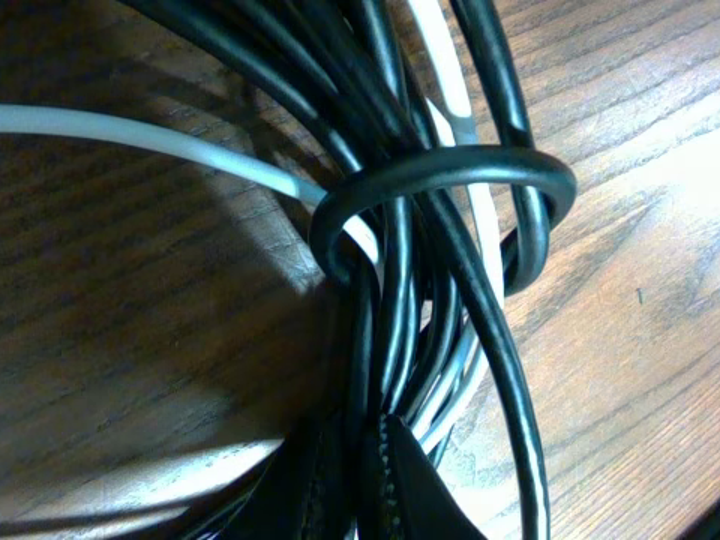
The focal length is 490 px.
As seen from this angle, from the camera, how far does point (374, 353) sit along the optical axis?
89 millimetres

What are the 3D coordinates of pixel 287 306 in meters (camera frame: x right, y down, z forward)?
(-0.014, 0.007, 0.091)

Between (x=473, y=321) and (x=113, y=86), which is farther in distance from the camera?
(x=473, y=321)

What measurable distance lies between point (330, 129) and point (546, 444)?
0.415 feet

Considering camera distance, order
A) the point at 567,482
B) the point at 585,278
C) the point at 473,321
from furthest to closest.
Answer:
the point at 567,482 → the point at 585,278 → the point at 473,321

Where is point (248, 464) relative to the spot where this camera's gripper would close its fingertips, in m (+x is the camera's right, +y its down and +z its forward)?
(-0.021, 0.006, 0.004)

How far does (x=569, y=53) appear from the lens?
101 mm

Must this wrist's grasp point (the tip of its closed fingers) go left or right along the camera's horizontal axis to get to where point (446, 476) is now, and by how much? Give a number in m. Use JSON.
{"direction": "right", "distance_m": 0.026}

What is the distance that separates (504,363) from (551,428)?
76mm

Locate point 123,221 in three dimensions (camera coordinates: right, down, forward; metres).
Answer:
(-0.035, -0.007, 0.072)

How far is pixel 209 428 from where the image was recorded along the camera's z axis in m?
0.092

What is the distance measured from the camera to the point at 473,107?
95 mm

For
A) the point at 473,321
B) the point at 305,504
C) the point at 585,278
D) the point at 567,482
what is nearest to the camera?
the point at 305,504

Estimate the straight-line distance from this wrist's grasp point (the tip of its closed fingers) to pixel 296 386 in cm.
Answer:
1.5

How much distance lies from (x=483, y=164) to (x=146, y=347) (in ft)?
0.199

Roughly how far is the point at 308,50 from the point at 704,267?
0.154 metres

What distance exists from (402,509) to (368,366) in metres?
0.031

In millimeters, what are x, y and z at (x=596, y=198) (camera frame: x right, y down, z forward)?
(59, -18, 121)

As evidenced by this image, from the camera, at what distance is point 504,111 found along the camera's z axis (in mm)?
76

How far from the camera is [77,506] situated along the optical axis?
0.085 meters

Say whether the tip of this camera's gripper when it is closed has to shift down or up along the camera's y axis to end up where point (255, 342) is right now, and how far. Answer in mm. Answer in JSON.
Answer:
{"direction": "up", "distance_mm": 20}

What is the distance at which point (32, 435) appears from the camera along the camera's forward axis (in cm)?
7.7

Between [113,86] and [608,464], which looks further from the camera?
[608,464]

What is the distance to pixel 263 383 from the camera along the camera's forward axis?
0.094 meters

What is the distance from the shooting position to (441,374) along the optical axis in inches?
3.77

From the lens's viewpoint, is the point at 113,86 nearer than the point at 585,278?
Yes
